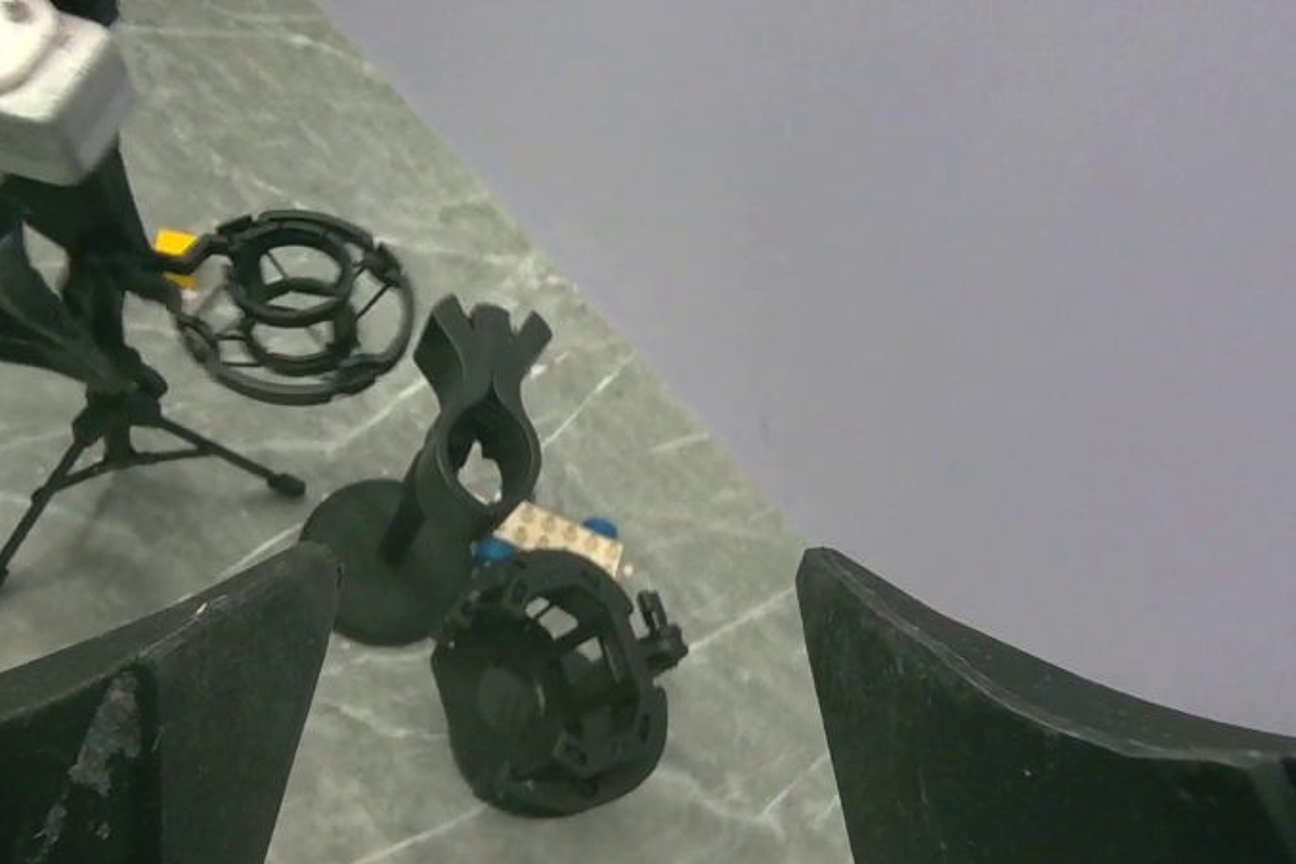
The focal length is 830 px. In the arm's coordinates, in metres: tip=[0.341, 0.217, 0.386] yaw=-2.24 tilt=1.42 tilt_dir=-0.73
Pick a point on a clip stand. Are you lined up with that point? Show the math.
Clip stand: at (402, 526)
Going straight down, the gripper lands at: (326, 814)
Offset right in the picture ≈ 0.012 m
Offset up in the picture ≈ 0.148 m
Picture right, in the arm's axes = (cos(yaw), sin(yaw)) = (cos(-2.24), sin(-2.24)) = (-0.620, -0.784)
Picture up, in the arm's axes = (-sin(yaw), cos(yaw)) = (0.784, -0.620)
Move = offset right · picture right + offset up · picture up = 0.012 · (-0.620, -0.784) + 0.148 · (0.784, -0.620) = (0.109, -0.101) m
New position = tip + move = (0.341, 0.217) + (0.109, -0.101) = (0.450, 0.116) m
Distance to move = √(0.109² + (-0.101)²) = 0.149 m
Lined up (within 0.02 m)? 0.149 ≥ 0.02, so no
